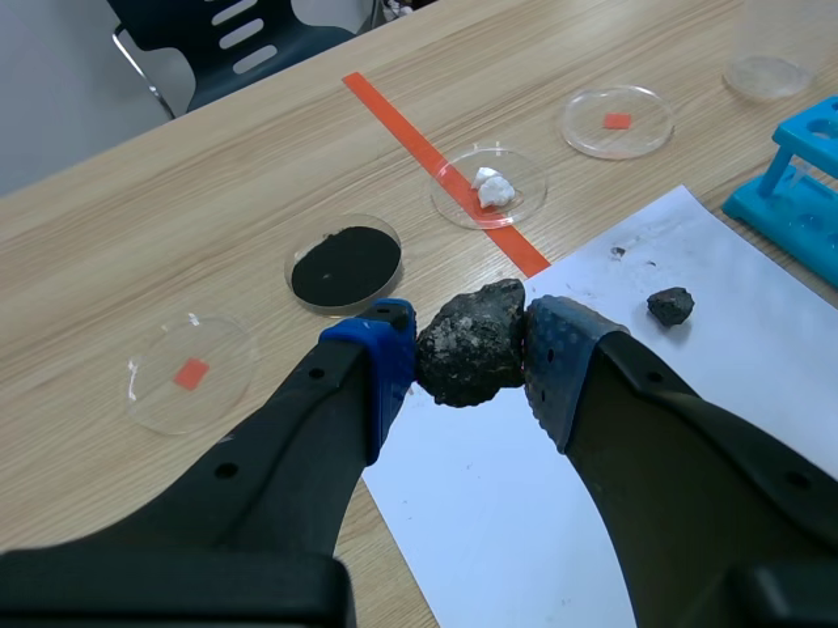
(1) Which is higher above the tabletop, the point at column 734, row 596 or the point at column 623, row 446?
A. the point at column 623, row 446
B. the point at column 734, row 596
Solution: B.
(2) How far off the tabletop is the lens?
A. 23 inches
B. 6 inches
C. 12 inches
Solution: C.
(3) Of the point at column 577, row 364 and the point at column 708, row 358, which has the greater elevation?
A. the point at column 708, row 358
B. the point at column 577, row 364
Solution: B.
